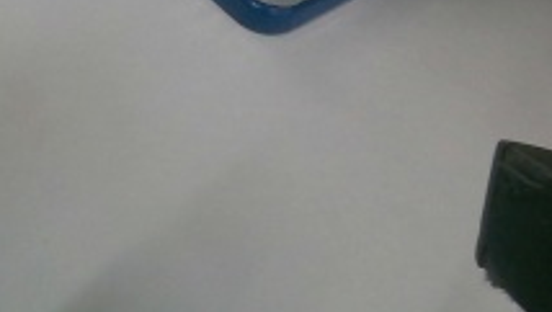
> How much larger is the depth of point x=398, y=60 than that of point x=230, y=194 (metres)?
0.060
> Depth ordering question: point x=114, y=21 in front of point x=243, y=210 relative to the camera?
no
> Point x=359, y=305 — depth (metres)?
0.163
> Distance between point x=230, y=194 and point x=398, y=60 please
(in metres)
0.099
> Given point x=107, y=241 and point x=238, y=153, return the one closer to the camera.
point x=107, y=241
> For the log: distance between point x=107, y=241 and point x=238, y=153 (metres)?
0.052
